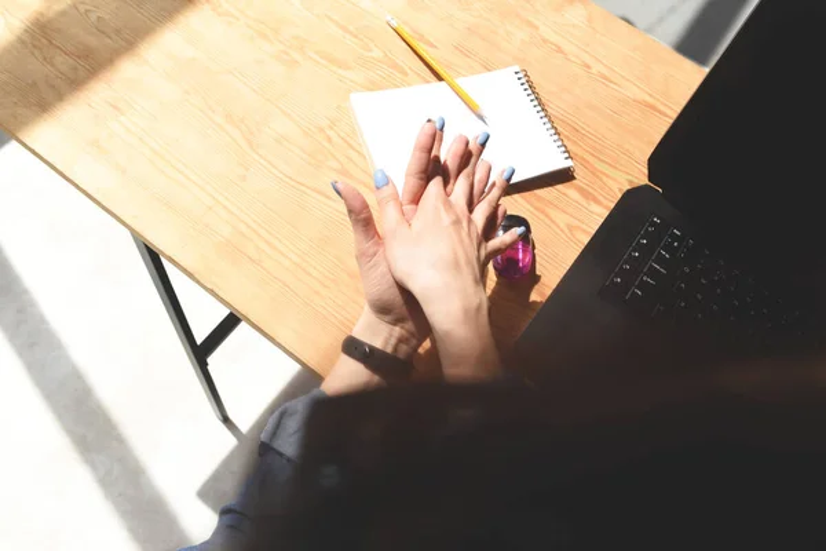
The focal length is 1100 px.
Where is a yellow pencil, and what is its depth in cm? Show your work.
Position in the image: (435, 66)
Opposite edges: (387, 17), (486, 123)
Apparent size = sqrt((486 - 387)**2 + (123 - 17)**2) = 145 px
Physical size ~ 14.6 cm
Distance = focal length * physical size / apparent size = 1100 * 14.6 / 145 = 110.8 cm
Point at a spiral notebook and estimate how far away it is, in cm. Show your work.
Position in the image: (438, 99)
Opposite edges: (355, 116), (554, 130)
Apparent size = sqrt((554 - 355)**2 + (130 - 116)**2) = 199 px
Physical size ~ 19.3 cm
Distance = focal length * physical size / apparent size = 1100 * 19.3 / 199 = 106.7 cm
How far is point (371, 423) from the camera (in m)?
0.581
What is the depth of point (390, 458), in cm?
57.9
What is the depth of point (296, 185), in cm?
103.8
